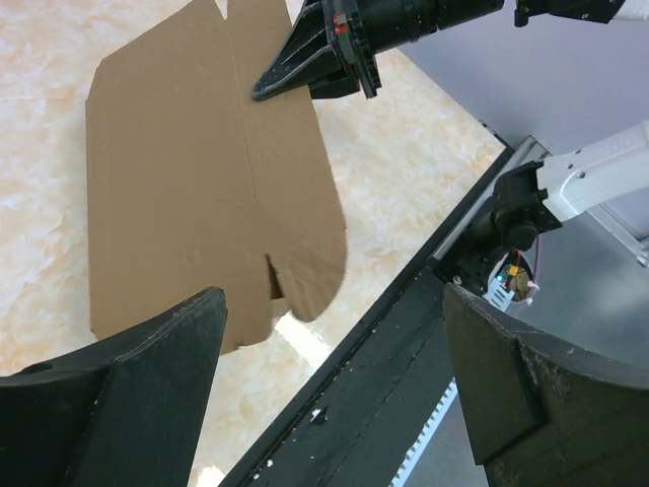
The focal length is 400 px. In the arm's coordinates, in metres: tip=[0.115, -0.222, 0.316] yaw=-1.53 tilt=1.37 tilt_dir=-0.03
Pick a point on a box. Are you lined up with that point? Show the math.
Box: at (213, 188)
Going straight down, the gripper lands at: (236, 395)
Gap right in the picture ≈ -0.054 m
Gap up in the picture ≈ 0.134 m
Picture right, in the arm's axes = (cos(yaw), sin(yaw)) = (cos(-1.53), sin(-1.53)) = (0.041, -0.999)
Picture up, in the arm's axes = (-sin(yaw), cos(yaw)) = (0.999, 0.041)
Move = gap right * picture right + gap up * picture up = -0.054 * (0.041, -0.999) + 0.134 * (0.999, 0.041) = (0.132, 0.059) m
Target = tip + move = (0.115, -0.222) + (0.132, 0.059) = (0.247, -0.163) m
Distance to move = sqrt(0.132^2 + 0.059^2) = 0.145 m
Lined up (within 0.02 m)? 0.145 >= 0.02, so no
